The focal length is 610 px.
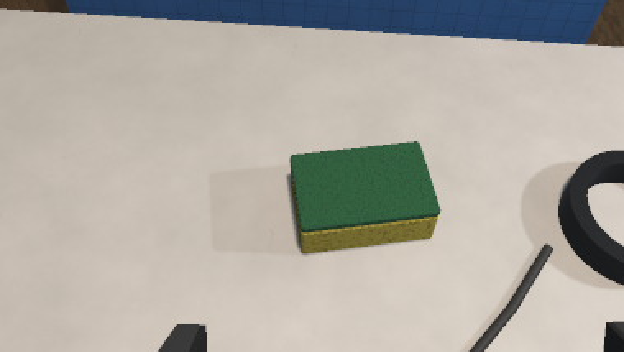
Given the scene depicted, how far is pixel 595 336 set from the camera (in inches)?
15.10

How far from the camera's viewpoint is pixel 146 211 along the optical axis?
43.3 cm

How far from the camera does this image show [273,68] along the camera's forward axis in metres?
0.517

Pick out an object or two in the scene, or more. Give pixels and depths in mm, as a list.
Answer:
- sponge (362, 198): 399 mm

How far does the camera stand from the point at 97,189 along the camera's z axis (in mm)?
443

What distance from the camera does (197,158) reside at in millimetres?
461

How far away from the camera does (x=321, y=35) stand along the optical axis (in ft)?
1.779

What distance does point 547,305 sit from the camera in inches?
15.57

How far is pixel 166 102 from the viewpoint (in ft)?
1.617
